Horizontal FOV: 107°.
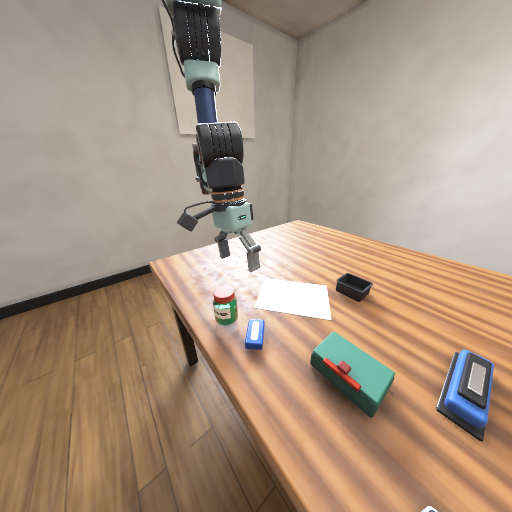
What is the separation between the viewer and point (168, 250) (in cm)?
236.1

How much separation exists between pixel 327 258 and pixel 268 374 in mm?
647

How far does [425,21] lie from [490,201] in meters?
1.666

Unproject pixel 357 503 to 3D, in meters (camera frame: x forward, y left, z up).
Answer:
(0.264, -0.142, -0.347)

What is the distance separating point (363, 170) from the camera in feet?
7.683

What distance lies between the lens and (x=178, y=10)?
45.0 cm

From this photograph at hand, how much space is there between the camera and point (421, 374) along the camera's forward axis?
1.378 ft

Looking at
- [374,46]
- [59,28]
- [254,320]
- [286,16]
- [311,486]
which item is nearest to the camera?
[311,486]

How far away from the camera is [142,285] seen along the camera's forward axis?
6.655 ft

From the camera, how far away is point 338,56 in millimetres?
2198

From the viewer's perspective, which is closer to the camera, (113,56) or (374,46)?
(113,56)

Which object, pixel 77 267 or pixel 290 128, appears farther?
pixel 290 128

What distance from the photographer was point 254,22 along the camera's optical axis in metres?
2.105

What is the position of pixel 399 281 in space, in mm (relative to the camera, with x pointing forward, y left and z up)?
(741, -564, -100)

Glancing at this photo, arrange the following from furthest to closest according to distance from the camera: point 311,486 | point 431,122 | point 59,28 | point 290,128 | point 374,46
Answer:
1. point 290,128
2. point 374,46
3. point 431,122
4. point 59,28
5. point 311,486

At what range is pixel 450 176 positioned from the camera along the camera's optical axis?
1.790 m

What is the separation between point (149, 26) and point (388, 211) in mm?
2956

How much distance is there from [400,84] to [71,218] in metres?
3.399

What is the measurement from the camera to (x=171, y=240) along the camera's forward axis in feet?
7.686

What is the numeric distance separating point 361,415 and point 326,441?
0.086 m

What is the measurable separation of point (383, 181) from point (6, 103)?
336.3 centimetres

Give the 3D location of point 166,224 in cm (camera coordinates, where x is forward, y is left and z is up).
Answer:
(224.2, 106.5, 37.5)

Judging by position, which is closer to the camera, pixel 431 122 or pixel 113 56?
pixel 113 56
